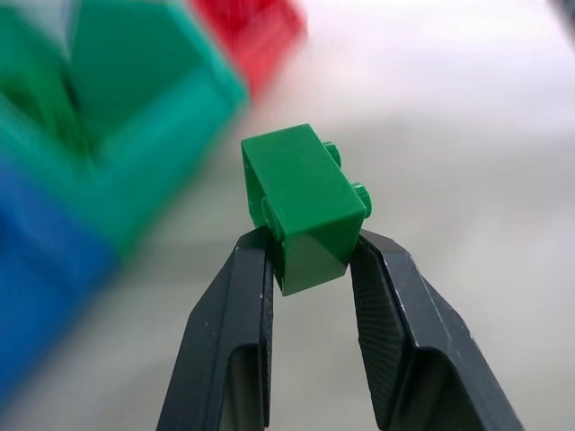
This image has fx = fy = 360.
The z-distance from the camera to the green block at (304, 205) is 3in.
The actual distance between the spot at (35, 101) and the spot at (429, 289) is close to 9in.
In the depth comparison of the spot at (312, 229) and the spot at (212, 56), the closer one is the spot at (312, 229).
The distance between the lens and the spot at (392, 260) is 3in.
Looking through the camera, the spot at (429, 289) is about 3in away.
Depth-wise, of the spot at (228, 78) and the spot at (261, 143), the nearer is the spot at (261, 143).
